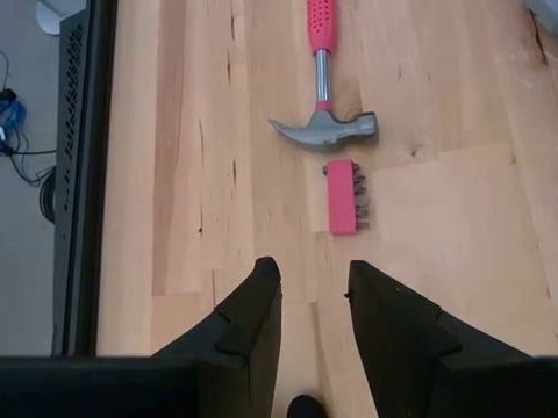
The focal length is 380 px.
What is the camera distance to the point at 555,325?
0.198 m

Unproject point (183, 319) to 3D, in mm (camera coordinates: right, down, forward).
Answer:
(-71, 82, 277)

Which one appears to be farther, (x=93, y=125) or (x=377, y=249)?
(x=93, y=125)

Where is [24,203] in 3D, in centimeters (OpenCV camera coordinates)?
(-103.4, -2.1, 154.2)

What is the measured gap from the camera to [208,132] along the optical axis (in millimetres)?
307

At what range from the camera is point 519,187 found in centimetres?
21.9

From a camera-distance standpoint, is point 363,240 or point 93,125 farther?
point 93,125

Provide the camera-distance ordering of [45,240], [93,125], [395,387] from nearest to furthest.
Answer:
1. [395,387]
2. [93,125]
3. [45,240]

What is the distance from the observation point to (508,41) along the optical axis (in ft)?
0.786

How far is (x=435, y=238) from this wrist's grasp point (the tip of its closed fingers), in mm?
146

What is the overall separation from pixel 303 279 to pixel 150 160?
0.553 feet

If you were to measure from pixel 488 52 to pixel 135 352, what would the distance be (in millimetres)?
327

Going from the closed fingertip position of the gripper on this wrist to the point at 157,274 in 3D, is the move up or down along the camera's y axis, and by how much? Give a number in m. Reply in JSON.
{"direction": "down", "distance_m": 0.031}

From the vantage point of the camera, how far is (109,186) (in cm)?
33.1

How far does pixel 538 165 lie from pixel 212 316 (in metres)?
0.227

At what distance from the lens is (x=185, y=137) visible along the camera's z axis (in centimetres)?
31.4

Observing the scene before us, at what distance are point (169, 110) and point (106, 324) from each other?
0.184 m

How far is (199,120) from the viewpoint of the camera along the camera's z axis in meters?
0.314

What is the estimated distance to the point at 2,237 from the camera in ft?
5.069

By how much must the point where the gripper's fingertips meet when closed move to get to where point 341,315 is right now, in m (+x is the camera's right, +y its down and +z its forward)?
(0.027, 0.048, 0.130)

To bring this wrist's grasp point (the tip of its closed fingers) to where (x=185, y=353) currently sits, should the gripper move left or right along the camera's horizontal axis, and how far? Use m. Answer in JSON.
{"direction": "left", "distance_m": 0.027}

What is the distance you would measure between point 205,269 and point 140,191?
0.095 m

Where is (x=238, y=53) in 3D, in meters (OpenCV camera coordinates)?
(-0.033, -0.129, 0.315)

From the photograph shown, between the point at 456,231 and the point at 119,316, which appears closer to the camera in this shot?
the point at 456,231

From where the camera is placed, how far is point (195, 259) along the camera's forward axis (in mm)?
285

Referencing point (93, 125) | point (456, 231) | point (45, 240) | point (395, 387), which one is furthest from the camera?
point (45, 240)

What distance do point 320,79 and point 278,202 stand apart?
0.093 meters
